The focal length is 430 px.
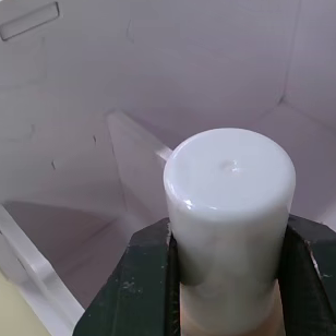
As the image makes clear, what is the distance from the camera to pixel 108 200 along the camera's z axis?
0.184 metres

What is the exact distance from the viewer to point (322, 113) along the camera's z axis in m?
0.233

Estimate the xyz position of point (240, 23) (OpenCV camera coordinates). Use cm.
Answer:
(3.1, -6.1, 18.4)

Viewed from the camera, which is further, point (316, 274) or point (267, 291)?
point (267, 291)

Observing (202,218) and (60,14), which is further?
(60,14)

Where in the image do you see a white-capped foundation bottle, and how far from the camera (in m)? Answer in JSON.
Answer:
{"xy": [228, 205], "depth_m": 0.073}

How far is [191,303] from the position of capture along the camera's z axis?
9.4 centimetres

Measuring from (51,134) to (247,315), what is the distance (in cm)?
9.0

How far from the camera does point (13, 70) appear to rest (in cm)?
12.6

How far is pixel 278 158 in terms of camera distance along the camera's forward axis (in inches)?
3.13

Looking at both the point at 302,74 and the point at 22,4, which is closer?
the point at 22,4

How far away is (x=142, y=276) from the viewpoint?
72mm

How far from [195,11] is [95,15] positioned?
45 millimetres

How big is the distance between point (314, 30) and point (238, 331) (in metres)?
0.166

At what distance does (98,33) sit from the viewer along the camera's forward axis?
139mm

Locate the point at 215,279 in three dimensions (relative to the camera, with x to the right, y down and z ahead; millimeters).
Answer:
(10, 22, 84)

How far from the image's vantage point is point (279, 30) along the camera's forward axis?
0.208 m

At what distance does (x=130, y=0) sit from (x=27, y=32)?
0.117 feet
